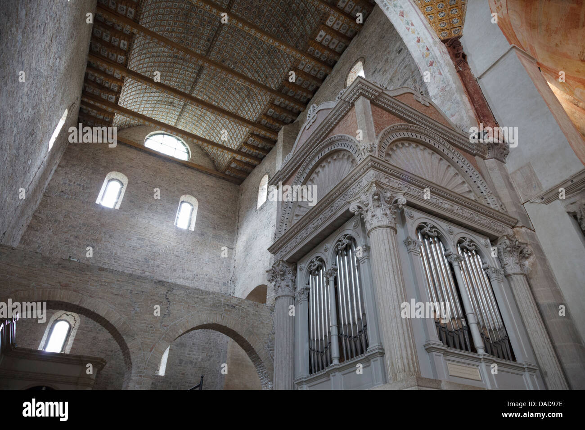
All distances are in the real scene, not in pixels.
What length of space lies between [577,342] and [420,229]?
2421 millimetres

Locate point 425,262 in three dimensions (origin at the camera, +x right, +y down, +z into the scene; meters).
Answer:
(1.58, 0.57, 4.62)

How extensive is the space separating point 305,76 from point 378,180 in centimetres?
1190

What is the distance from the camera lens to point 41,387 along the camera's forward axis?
9734 mm

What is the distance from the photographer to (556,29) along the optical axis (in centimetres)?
919

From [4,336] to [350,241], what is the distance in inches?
309

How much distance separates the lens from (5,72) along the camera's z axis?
5867 mm

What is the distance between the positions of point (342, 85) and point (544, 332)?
1101 cm

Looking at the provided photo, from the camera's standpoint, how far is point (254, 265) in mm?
15164

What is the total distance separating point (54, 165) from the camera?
48.3 feet

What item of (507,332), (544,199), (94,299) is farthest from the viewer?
(94,299)

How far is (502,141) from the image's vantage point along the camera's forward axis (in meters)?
6.80

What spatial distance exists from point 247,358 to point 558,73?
39.5 ft

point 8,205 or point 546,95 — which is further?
point 8,205

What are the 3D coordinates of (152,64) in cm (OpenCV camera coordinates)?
(-549, -590, 1523)

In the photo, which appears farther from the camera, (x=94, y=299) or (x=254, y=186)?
(x=254, y=186)

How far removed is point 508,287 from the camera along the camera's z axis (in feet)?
17.3

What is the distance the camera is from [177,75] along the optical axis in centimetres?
1585

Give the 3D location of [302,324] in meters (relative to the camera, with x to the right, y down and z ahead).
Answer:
(0.14, 1.53, 5.45)

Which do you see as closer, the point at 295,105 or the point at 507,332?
the point at 507,332

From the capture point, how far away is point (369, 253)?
466cm

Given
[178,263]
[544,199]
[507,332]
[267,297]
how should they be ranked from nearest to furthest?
[507,332]
[544,199]
[267,297]
[178,263]

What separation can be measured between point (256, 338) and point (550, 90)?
330 inches
